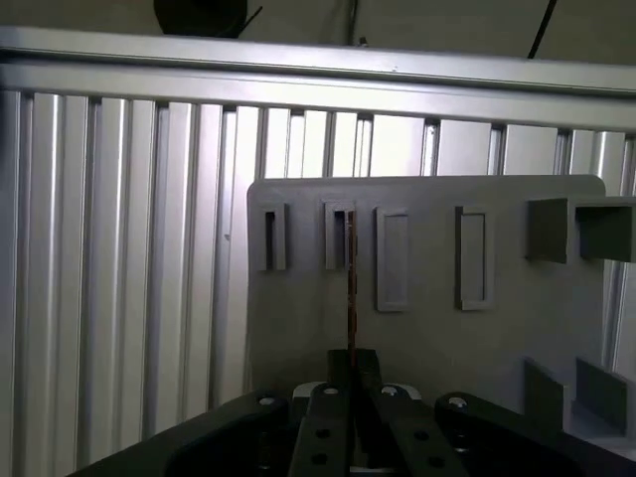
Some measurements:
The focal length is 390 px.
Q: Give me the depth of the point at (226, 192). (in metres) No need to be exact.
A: Roughly 0.23 m
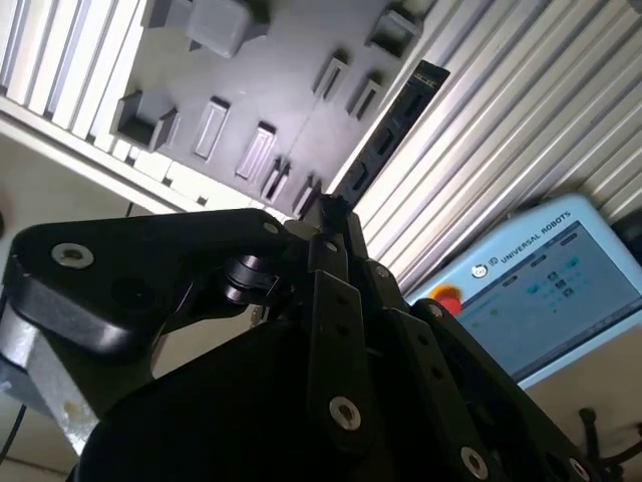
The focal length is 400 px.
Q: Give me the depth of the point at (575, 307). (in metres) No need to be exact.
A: Roughly 0.45 m
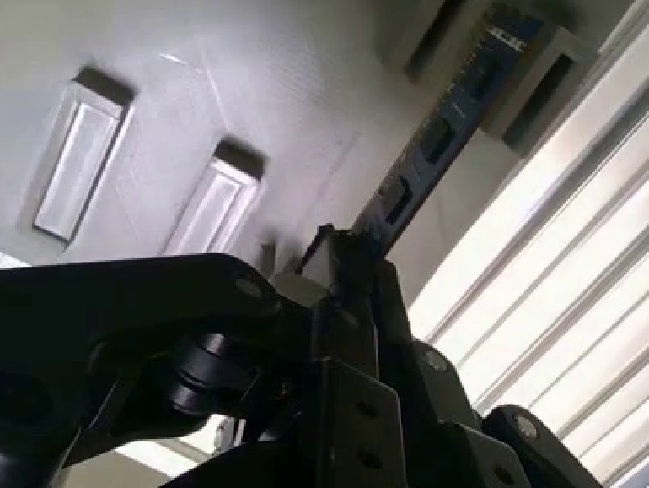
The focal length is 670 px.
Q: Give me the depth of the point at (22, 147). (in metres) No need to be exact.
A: Roughly 0.22 m
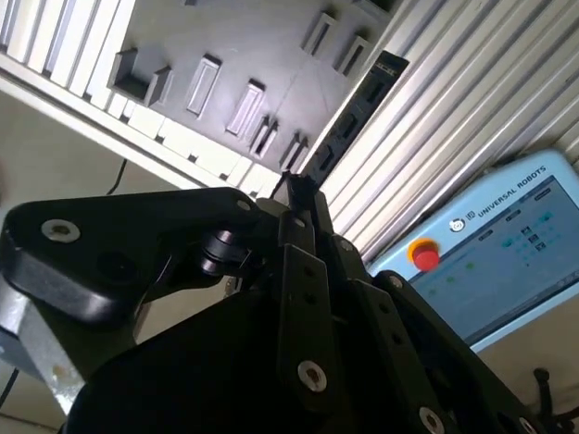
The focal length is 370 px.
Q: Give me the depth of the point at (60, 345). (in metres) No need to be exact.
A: Roughly 0.06 m
